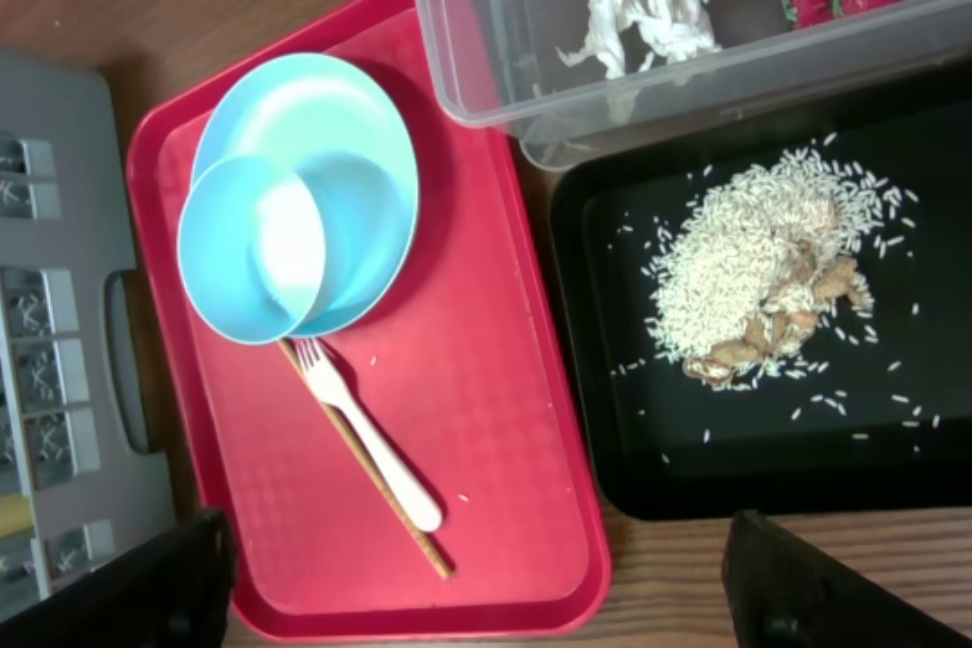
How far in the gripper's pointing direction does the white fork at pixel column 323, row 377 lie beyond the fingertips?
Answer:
275 mm
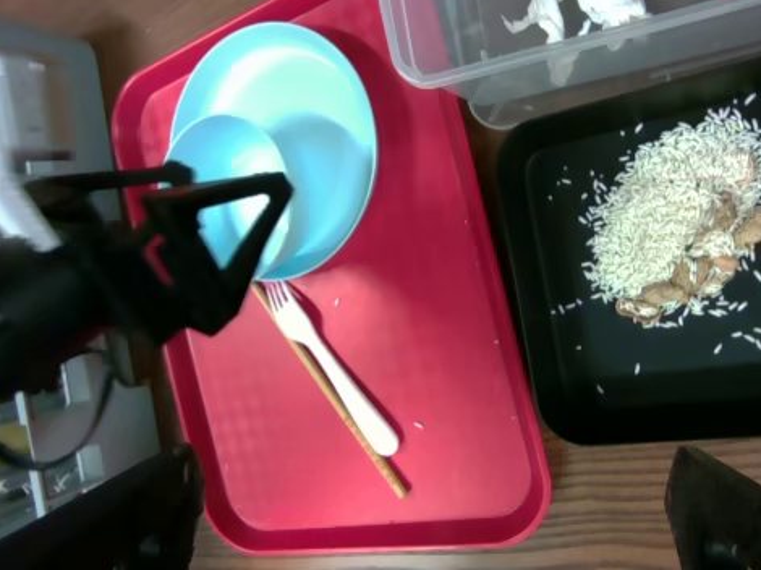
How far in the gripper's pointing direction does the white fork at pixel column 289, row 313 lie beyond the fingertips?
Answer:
278 mm
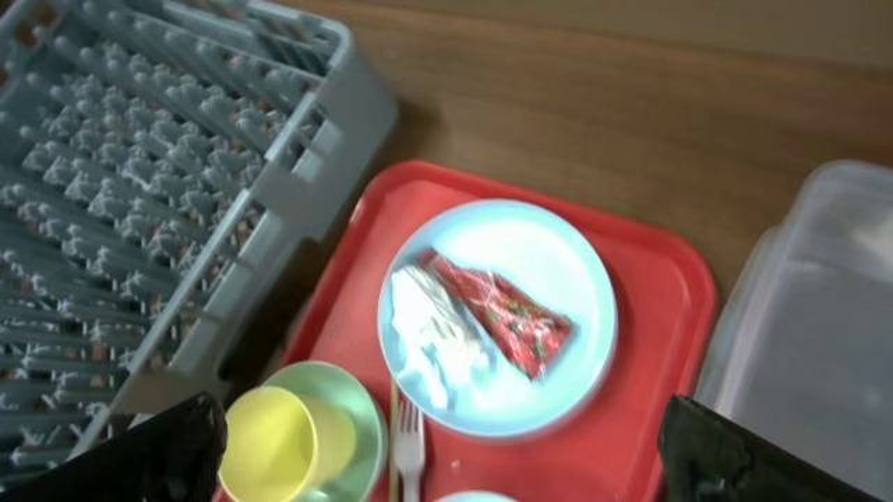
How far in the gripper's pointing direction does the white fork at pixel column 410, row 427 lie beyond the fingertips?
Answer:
190 mm
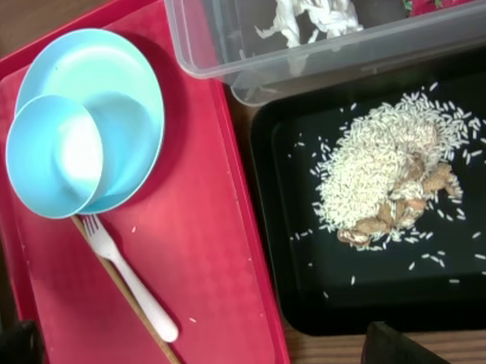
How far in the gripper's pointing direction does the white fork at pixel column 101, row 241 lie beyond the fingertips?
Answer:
273 mm
